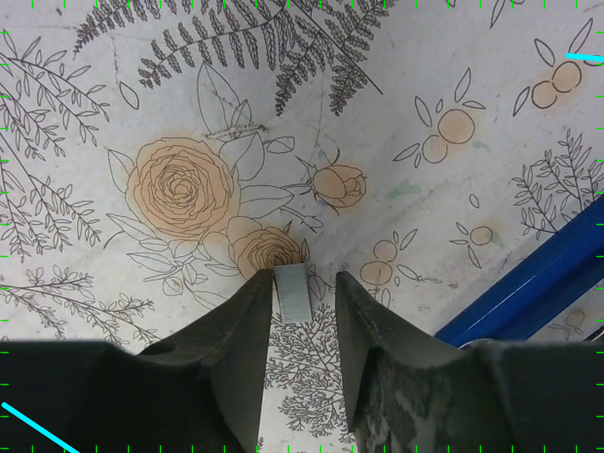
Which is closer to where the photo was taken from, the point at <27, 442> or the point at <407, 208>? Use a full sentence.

Between the point at <407, 208> and the point at <27, 442>, the nearer to the camera turns out to be the point at <27, 442>.

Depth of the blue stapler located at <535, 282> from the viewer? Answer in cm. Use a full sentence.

Measured from the camera, the blue stapler located at <535, 282> is 14.1 centimetres away.

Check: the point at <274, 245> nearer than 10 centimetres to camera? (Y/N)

N

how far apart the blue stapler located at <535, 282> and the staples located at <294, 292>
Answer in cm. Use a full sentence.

Going straight from the blue stapler located at <535, 282> to the staples located at <294, 292> covers 9.2 centimetres.

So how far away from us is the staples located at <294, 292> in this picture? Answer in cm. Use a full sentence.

In camera coordinates, the staples located at <294, 292> has a depth of 15.3 centimetres.

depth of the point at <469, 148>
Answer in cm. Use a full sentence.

Along the camera's viewing axis, the point at <469, 148> is 13.1 centimetres out.

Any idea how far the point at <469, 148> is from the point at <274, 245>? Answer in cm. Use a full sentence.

A straight line from the point at <469, 148> to the point at <274, 245> would be 7.8 centimetres long.

